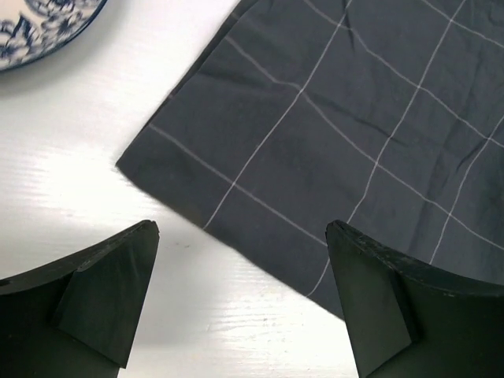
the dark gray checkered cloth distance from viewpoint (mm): 286
